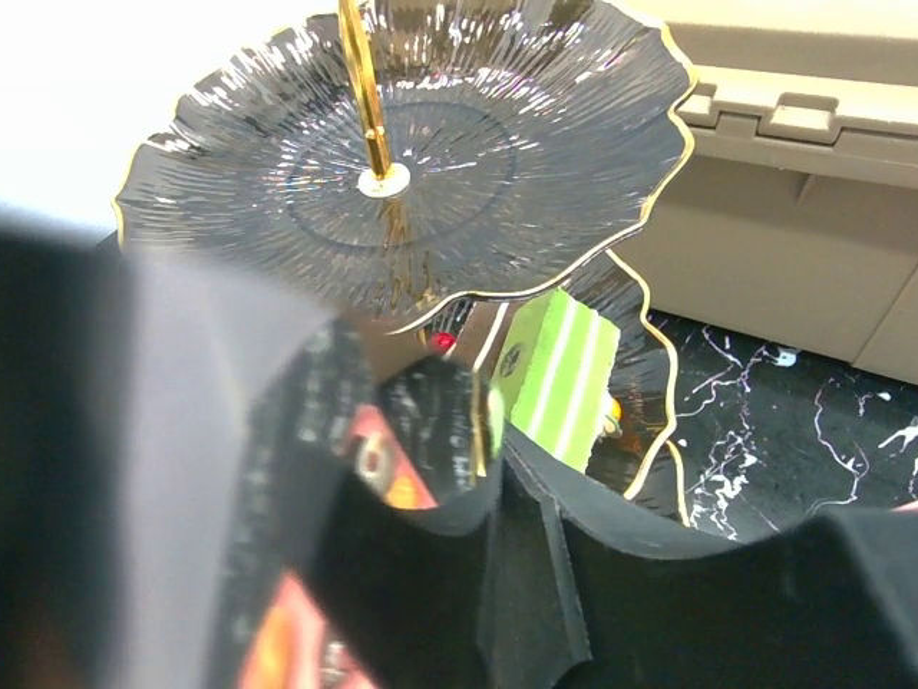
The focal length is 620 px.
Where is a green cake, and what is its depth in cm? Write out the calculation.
Pixel: (562, 340)
Endpoints: (503, 343), (611, 403)
Span in the image = √((611 − 503)² + (403 − 343)²) = 124 px
True span ≈ 4.6 cm
Distance from the camera = focal length × true span ÷ span in the image = 620 × 4.6 ÷ 124 = 23.0 cm
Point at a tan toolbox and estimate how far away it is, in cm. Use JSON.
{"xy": [811, 244], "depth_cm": 33.2}
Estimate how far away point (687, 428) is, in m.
0.382
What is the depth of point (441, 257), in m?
0.159
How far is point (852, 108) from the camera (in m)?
0.262
